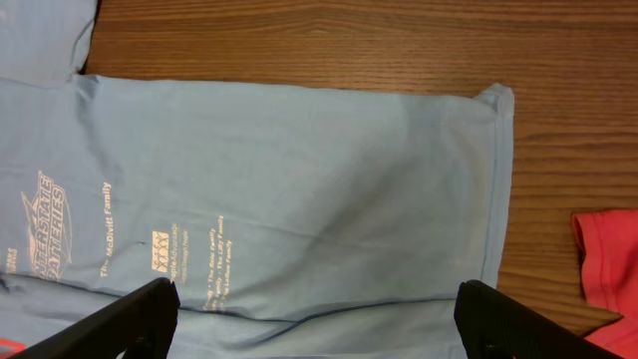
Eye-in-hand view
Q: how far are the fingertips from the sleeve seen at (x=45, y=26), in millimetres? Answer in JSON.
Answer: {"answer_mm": 411}
